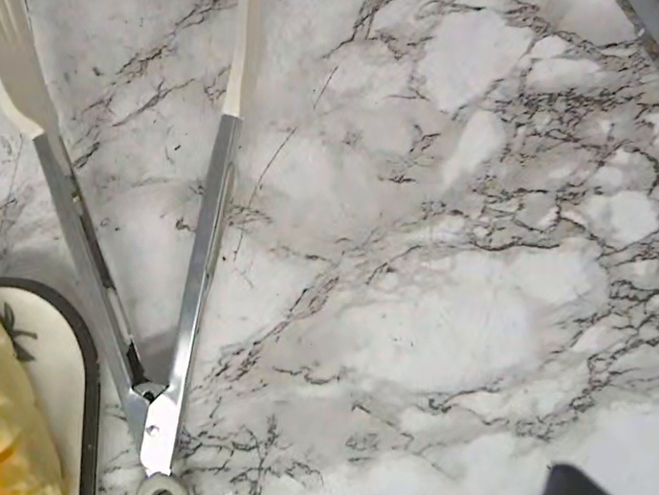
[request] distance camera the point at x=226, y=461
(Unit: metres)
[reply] 0.300
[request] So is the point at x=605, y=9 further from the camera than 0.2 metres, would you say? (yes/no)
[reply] Yes.
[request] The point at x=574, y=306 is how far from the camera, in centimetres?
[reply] 31.3
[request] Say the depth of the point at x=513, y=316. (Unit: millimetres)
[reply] 311
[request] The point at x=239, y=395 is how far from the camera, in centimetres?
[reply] 30.3
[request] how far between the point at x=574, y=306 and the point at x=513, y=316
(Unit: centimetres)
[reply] 2.7
